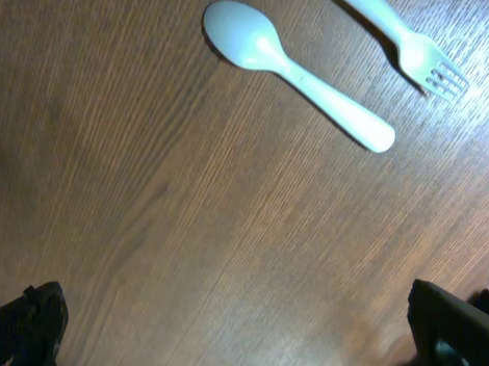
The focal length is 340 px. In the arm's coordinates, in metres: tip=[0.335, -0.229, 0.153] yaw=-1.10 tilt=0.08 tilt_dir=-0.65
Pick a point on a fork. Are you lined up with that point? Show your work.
Fork: pixel (427, 66)
Going straight down, the gripper lands at: (213, 140)
Offset right in the image ≈ 0.145 m
Offset up in the image ≈ 0.052 m
Image right, in the arm's axes = (cos(yaw), sin(yaw)) = (cos(-1.10), sin(-1.10)) = (0.454, -0.891)
Image up, in the arm's axes = (-sin(yaw), cos(yaw)) = (0.891, 0.454)
Move = offset right × image right + offset up × image up = 0.145 × (0.454, -0.891) + 0.052 × (0.891, 0.454) = (0.112, -0.106) m
New position = tip + move = (0.335, -0.229) + (0.112, -0.106) = (0.447, -0.335) m
Length of the move = √(0.112² + (-0.106)²) = 0.154 m
Lined up (within 0.02 m)? 0.154 ≥ 0.02, so no
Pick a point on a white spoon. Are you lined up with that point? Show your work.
White spoon: pixel (242, 33)
Going straight down, the gripper lands at: (213, 140)
Offset right in the image ≈ 0.019 m
Offset up in the image ≈ 0.071 m
Image right, in the arm's axes = (cos(yaw), sin(yaw)) = (cos(-1.10), sin(-1.10)) = (0.454, -0.891)
Image up, in the arm's axes = (-sin(yaw), cos(yaw)) = (0.891, 0.454)
Move = offset right × image right + offset up × image up = 0.019 × (0.454, -0.891) + 0.071 × (0.891, 0.454) = (0.072, 0.015) m
New position = tip + move = (0.335, -0.229) + (0.072, 0.015) = (0.407, -0.214) m
Length of the move = √(0.072² + 0.015²) = 0.074 m
Lined up (within 0.02 m)? 0.074 ≥ 0.02, so no
